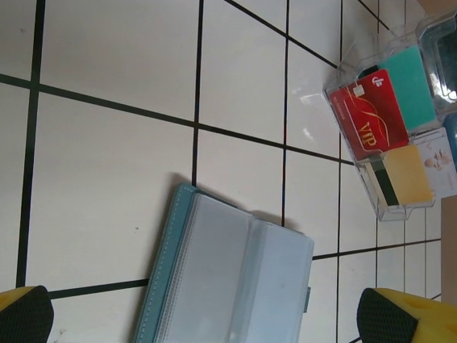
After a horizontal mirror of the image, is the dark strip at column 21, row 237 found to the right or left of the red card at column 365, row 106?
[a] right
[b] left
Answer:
a
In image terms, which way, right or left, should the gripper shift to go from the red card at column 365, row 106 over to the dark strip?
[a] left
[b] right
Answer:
a
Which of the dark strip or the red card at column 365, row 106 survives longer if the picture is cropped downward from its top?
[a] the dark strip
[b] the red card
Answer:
a
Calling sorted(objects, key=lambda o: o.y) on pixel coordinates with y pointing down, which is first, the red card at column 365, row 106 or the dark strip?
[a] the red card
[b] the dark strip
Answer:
a
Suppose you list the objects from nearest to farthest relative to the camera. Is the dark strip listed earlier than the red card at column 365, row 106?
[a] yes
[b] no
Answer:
a
